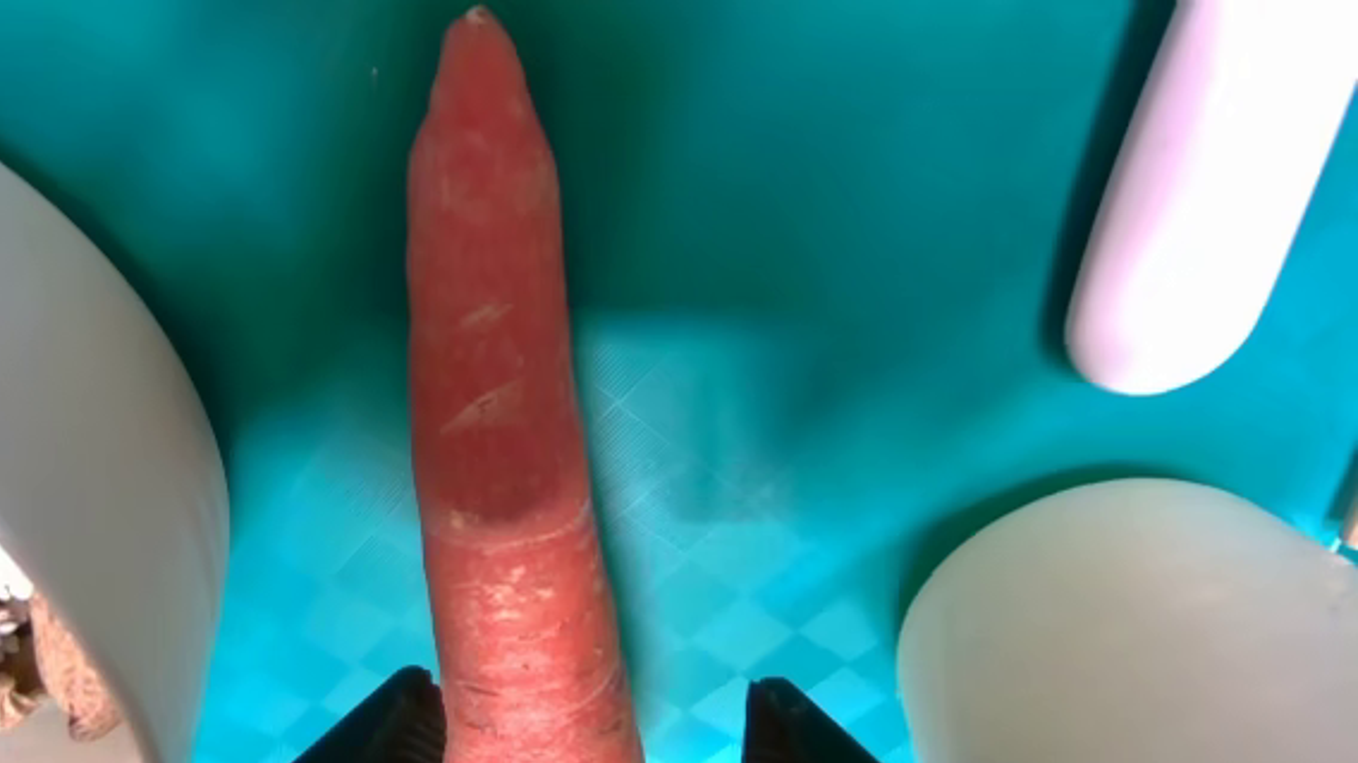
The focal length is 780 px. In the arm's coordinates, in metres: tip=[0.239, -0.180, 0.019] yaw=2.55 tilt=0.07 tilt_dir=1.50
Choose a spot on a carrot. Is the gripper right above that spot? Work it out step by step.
Carrot: at (510, 431)
Going straight down, the gripper lands at: (586, 687)
Offset right in the image ~ -0.009 m
Offset up in the image ~ 0.036 m
Image right, in the arm's axes = (cos(yaw), sin(yaw)) = (cos(2.55), sin(2.55)) = (-0.830, 0.558)
Image up, in the arm's axes = (-sin(yaw), cos(yaw)) = (-0.558, -0.830)
Move = offset right * image right + offset up * image up = -0.009 * (-0.830, 0.558) + 0.036 * (-0.558, -0.830) = (-0.013, -0.035) m
Target = tip + move = (0.239, -0.180) + (-0.013, -0.035) = (0.226, -0.215) m
Distance to move = sqrt((-0.013)**2 + (-0.035)**2) = 0.037 m
Lined up (within 0.02 m)? 0.037 >= 0.02, so no
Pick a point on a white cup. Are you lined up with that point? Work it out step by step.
White cup: at (1132, 670)
Going straight down, the gripper lands at: (586, 687)
Offset right in the image ~ 0.064 m
Offset up in the image ~ 0.009 m
Image right, in the arm's axes = (cos(yaw), sin(yaw)) = (cos(2.55), sin(2.55)) = (-0.830, 0.558)
Image up, in the arm's axes = (-sin(yaw), cos(yaw)) = (-0.558, -0.830)
Move = offset right * image right + offset up * image up = 0.064 * (-0.830, 0.558) + 0.009 * (-0.558, -0.830) = (-0.058, 0.028) m
Target = tip + move = (0.239, -0.180) + (-0.058, 0.028) = (0.181, -0.152) m
Distance to move = sqrt((-0.058)**2 + 0.028**2) = 0.064 m
Lined up (within 0.02 m)? 0.064 >= 0.02, so no
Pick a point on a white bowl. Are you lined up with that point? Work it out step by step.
White bowl: at (92, 410)
Going straight down, the gripper lands at: (586, 687)
Offset right in the image ~ -0.046 m
Offset up in the image ~ 0.042 m
Image right, in the arm's axes = (cos(yaw), sin(yaw)) = (cos(2.55), sin(2.55)) = (-0.830, 0.558)
Image up, in the arm's axes = (-sin(yaw), cos(yaw)) = (-0.558, -0.830)
Move = offset right * image right + offset up * image up = -0.046 * (-0.830, 0.558) + 0.042 * (-0.558, -0.830) = (0.015, -0.061) m
Target = tip + move = (0.239, -0.180) + (0.015, -0.061) = (0.254, -0.241) m
Distance to move = sqrt(0.015**2 + (-0.061)**2) = 0.063 m
Lined up (within 0.02 m)? 0.063 >= 0.02, so no
